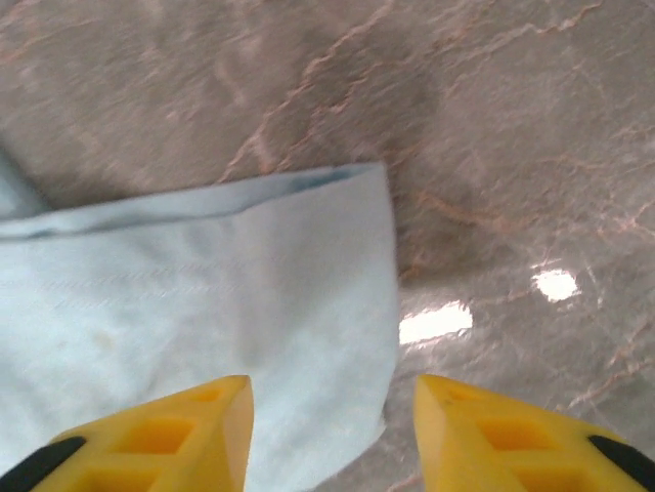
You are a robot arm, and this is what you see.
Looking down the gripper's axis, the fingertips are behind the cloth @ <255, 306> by 3 cm.
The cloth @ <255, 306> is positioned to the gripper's left.
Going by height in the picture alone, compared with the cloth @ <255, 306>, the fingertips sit lower.
